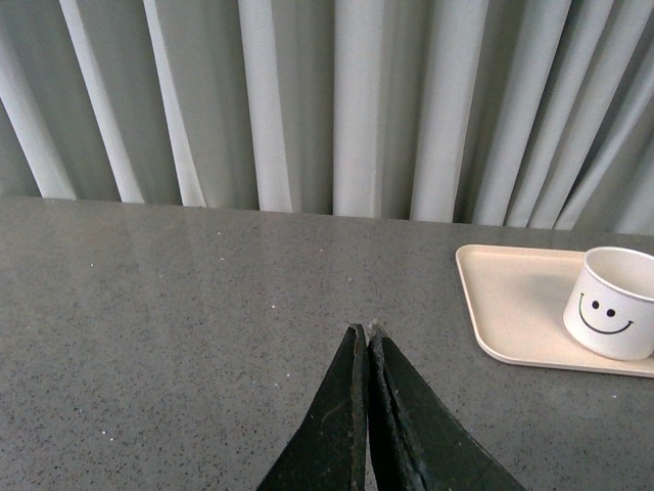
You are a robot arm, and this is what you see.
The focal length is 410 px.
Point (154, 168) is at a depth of 0.710 m.
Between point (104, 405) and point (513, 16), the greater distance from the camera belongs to point (513, 16).
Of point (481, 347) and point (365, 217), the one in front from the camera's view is point (481, 347).
